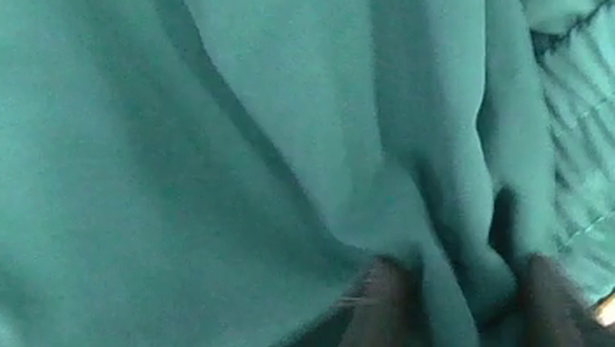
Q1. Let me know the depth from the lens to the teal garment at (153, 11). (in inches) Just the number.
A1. 5.9

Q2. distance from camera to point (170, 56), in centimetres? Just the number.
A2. 15.1

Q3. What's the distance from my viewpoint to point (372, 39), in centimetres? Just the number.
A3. 13.3

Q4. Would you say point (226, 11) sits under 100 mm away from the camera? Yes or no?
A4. No

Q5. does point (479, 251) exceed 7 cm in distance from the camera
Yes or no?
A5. Yes

